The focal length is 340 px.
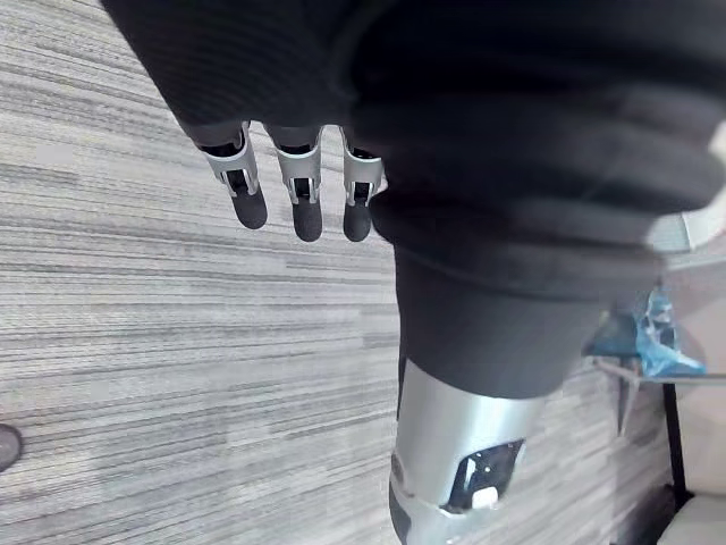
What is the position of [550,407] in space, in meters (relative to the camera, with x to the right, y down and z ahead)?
(0.558, 0.384, 1.060)

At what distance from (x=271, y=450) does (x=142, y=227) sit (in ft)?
1.331

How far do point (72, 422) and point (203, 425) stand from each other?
15.9 cm

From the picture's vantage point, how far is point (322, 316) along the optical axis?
654 mm

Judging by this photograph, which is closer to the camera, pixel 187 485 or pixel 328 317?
pixel 187 485

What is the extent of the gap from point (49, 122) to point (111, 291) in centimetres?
24.2

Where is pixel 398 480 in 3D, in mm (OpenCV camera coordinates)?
(8, 56, 98)

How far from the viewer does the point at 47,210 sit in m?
0.449

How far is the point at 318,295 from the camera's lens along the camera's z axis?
0.654 metres

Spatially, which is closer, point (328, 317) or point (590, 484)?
point (328, 317)

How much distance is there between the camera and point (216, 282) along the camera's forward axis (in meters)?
0.554

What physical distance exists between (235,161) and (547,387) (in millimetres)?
130

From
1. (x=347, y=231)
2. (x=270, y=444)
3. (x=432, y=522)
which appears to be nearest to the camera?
(x=432, y=522)

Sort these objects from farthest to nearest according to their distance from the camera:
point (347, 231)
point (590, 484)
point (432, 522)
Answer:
point (590, 484)
point (347, 231)
point (432, 522)

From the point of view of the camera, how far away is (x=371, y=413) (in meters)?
0.690

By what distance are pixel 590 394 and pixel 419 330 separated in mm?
1436

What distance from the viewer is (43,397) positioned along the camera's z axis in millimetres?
428

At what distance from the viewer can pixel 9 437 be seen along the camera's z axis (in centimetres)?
40.6

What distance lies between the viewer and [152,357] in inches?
19.53

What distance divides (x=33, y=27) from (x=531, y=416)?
73.6 cm

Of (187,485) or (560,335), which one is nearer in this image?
(560,335)

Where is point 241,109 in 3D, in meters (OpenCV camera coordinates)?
(-0.031, -0.042, 0.083)

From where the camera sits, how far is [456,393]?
0.074 metres
